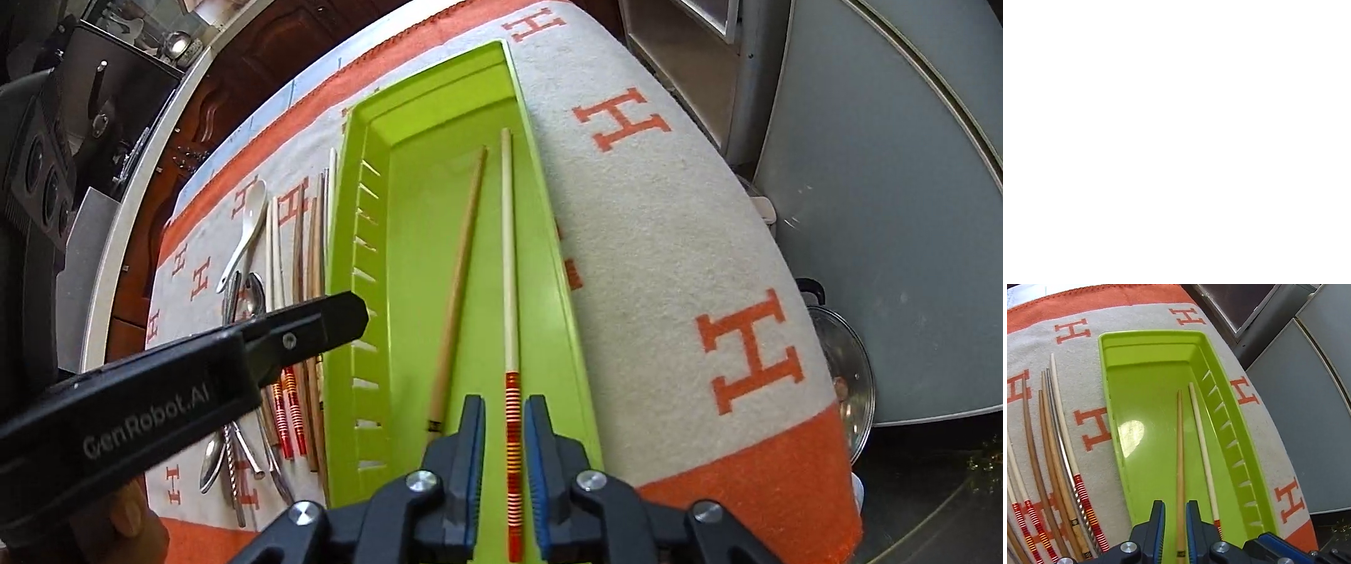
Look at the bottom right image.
Question: What depth would a depth sensor at the camera report for the green tray located at (1147, 378)? Roughly is fine.
Answer: 0.23 m

Question: Could you check which is nearer to the camera, the tan bamboo chopstick located at (1179, 453) or the surface at (1044, 481)?
Answer: the surface at (1044, 481)

Question: Say which is more distant from the camera: the surface at (1150, 312) or the surface at (1096, 502).
Answer: the surface at (1150, 312)

Question: the surface at (1082, 512) further than 0.3 m from cam
Return a boolean.
Answer: false

Question: For this image, determine the depth of the surface at (1190, 427). Roughly is fine.
Answer: 0.22 m

Question: How far away from the viewer does the surface at (1055, 433) sit? Roughly is fine.
Answer: 0.17 m

